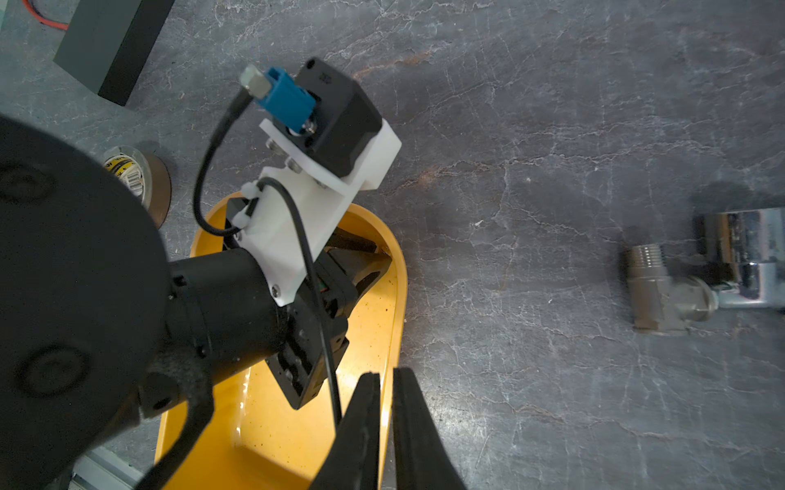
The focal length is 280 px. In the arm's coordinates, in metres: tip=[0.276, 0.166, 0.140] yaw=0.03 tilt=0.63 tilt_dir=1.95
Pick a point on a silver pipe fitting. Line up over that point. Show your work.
Silver pipe fitting: pixel (680, 284)
Spot straight below the gripper: (427, 326)
Offset right in the image ≈ 0.156 m
Offset up in the image ≈ 0.033 m
Image right, in the arm's axes = (cos(yaw), sin(yaw)) = (cos(0.03), sin(0.03)) = (1.000, 0.030)
Image up, in the arm's axes = (-sin(yaw), cos(yaw)) = (-0.030, 1.000)
Move = offset right × image right + offset up × image up = 0.156 × (1.000, 0.030) + 0.033 × (-0.030, 1.000) = (0.155, 0.038) m
New position = tip + move = (0.276, 0.166) + (0.155, 0.038) = (0.431, 0.204) m
Length of the move = √(0.155² + 0.038²) = 0.160 m
Lined up before the move (within 0.02 m)? 0.160 ≥ 0.02, so no
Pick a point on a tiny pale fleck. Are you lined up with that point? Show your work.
Tiny pale fleck: pixel (478, 223)
Spot straight below the gripper: (427, 326)
Offset right in the image ≈ 0.042 m
Offset up in the image ≈ 0.077 m
Image right, in the arm's axes = (cos(yaw), sin(yaw)) = (cos(0.03), sin(0.03)) = (1.000, 0.030)
Image up, in the arm's axes = (-sin(yaw), cos(yaw)) = (-0.030, 1.000)
Move = offset right × image right + offset up × image up = 0.042 × (1.000, 0.030) + 0.077 × (-0.030, 1.000) = (0.040, 0.078) m
New position = tip + move = (0.276, 0.166) + (0.040, 0.078) = (0.316, 0.244) m
Length of the move = √(0.040² + 0.078²) = 0.088 m
Lined up (within 0.02 m)? 0.088 ≥ 0.02, so no
